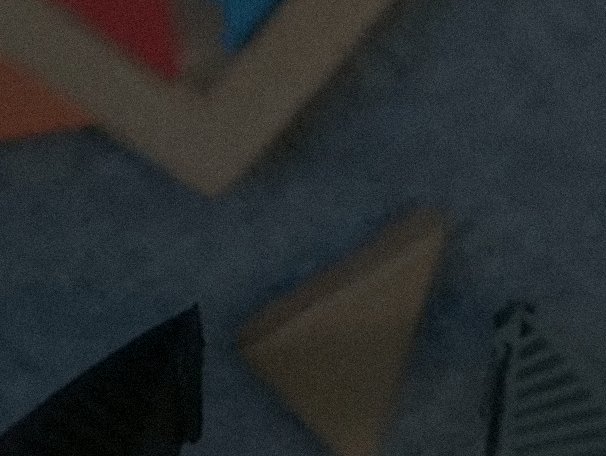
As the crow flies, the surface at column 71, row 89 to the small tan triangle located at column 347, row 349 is 0.053 m.
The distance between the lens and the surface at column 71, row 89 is 0.095 m.
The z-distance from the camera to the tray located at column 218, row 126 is 0.099 m.
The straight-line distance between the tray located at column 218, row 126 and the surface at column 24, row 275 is 0.039 m.
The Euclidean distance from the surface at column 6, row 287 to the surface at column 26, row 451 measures 0.032 m.
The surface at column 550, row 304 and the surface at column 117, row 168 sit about 0.068 m from each other.
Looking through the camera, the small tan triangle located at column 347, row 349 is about 0.119 m away.
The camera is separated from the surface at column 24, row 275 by 0.116 m.
